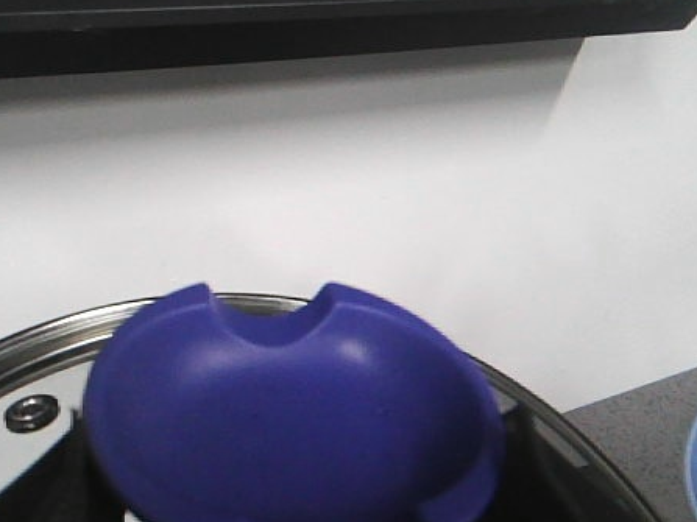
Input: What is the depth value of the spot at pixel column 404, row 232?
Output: approx. 454 mm
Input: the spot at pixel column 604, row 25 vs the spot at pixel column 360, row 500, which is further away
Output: the spot at pixel column 604, row 25
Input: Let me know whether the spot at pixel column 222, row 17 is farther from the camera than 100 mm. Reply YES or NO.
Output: YES
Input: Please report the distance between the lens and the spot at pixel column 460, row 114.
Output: approx. 442 mm
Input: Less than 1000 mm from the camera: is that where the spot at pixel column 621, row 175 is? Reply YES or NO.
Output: YES
